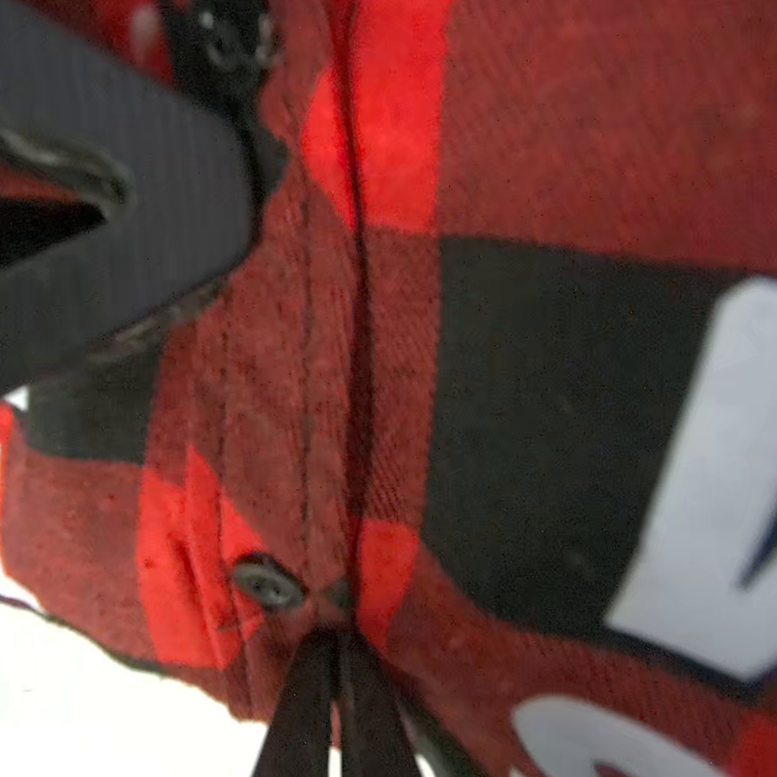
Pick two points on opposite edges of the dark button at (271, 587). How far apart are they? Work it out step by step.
Physical span ≈ 1.2 cm
Edge pixels: (237, 558), (297, 608)
Apparent span = sqrt((297 - 237)^2 + (608 - 558)^2) = 78 px
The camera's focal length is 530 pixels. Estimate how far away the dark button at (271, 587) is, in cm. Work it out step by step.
Depth = focal length * physical span / apparent span = 530 * 1.2 / 78 = 8.2 cm
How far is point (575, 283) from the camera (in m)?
0.057
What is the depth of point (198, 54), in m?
0.068
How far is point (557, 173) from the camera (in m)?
0.053
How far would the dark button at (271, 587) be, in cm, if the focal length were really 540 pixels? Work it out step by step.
Depth = focal length * physical span / apparent span = 540 * 1.2 / 78 = 8.3 cm
